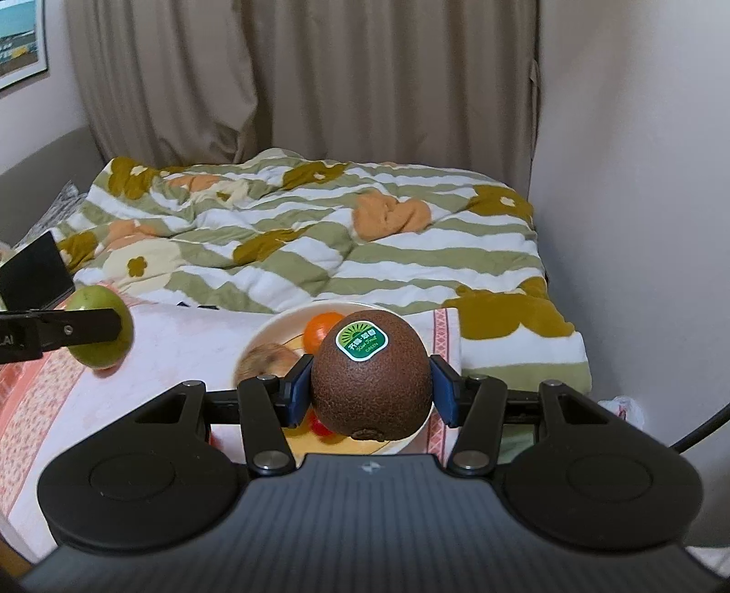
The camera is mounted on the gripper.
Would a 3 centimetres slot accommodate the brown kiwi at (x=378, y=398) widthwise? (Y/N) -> N
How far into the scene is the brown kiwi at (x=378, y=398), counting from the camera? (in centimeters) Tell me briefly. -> Relative to the camera, the brown kiwi at (x=378, y=398) sits at a depth of 10.8 centimetres.
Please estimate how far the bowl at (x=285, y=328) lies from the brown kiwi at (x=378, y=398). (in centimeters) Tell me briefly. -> The 3D distance between the bowl at (x=285, y=328) and the brown kiwi at (x=378, y=398) comes to 28.2 centimetres.
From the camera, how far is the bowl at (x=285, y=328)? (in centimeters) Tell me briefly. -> Measured from the camera, the bowl at (x=285, y=328) is 37.2 centimetres away.
